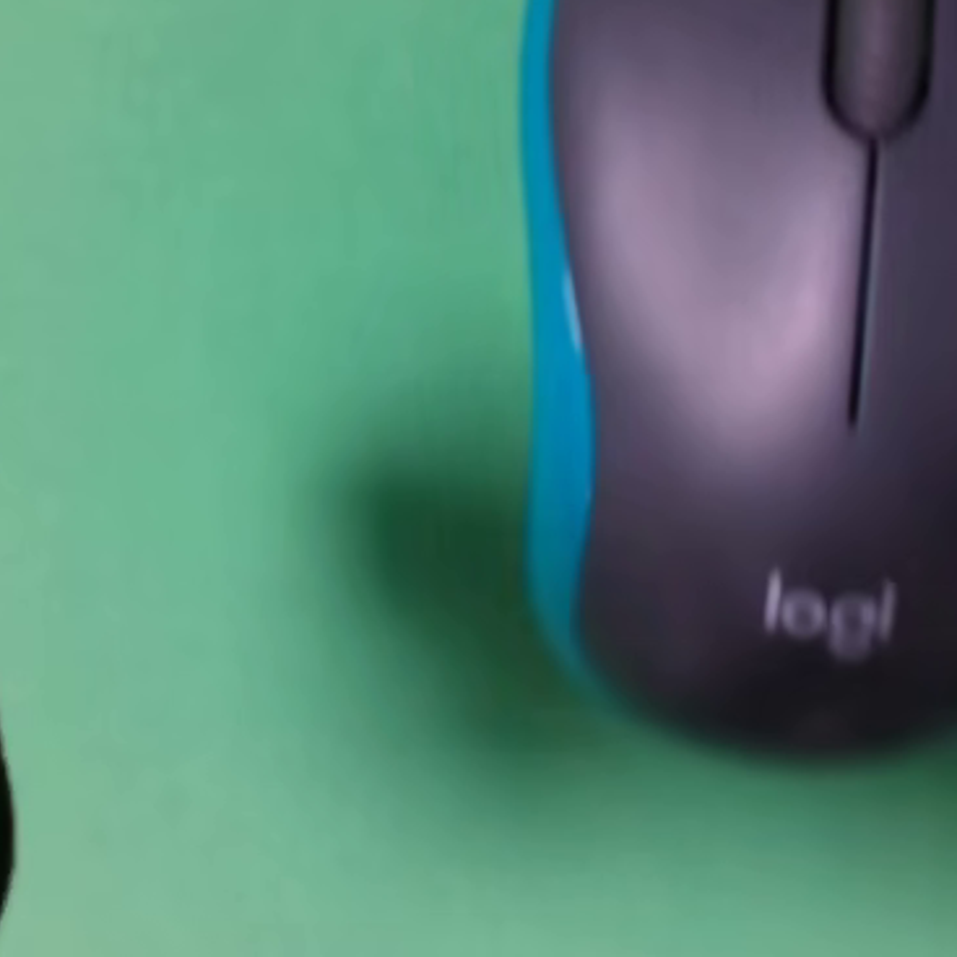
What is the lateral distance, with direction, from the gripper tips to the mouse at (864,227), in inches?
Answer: My estimate is 0.7 inches to the right.
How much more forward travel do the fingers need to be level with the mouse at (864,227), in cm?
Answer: Roughly 1.6 centimetres ahead of the tips.
